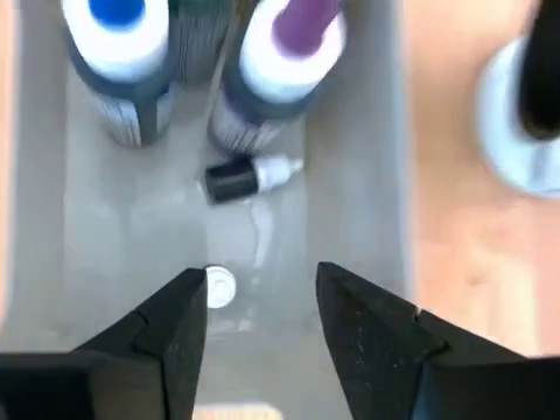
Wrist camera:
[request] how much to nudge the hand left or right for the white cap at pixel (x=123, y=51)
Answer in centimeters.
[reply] 3.9 cm left
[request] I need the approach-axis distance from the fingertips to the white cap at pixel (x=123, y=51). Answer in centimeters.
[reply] 1.4 cm
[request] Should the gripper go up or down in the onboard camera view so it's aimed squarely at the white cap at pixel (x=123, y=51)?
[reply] Up
